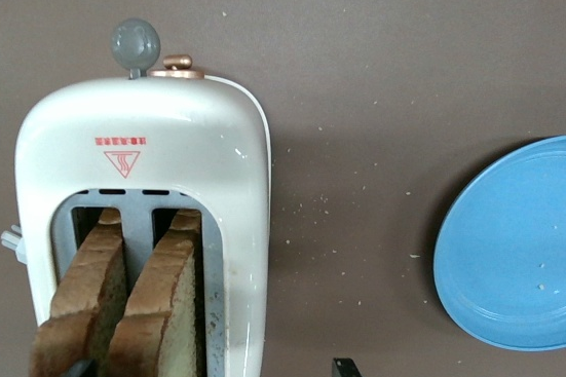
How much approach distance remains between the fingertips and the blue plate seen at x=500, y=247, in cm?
19.3 cm
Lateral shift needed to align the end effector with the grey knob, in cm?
3.9 cm left
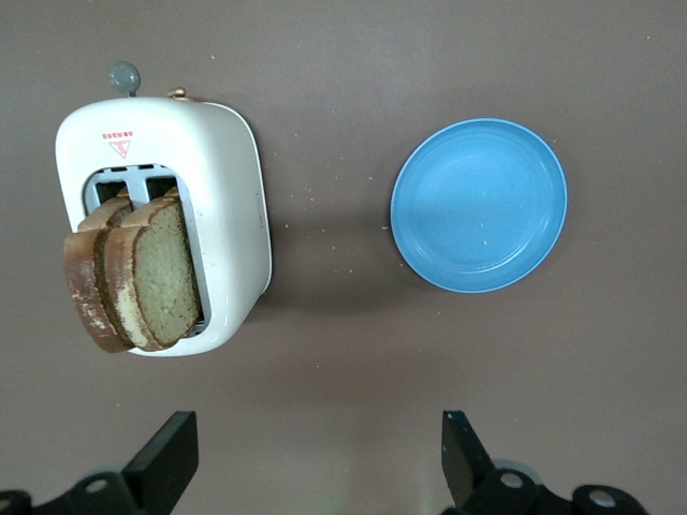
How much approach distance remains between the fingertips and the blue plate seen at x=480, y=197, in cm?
32.9 cm
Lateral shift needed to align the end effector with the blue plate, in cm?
16.4 cm right
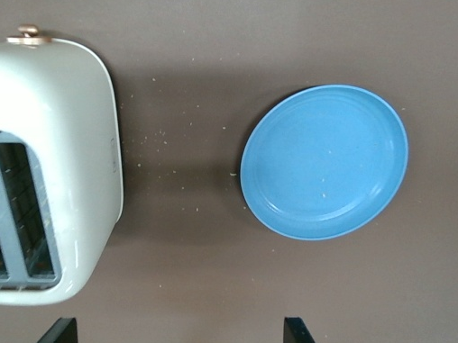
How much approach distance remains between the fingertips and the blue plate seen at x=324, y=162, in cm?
27.5 cm
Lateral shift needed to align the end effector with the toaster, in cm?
14.6 cm left
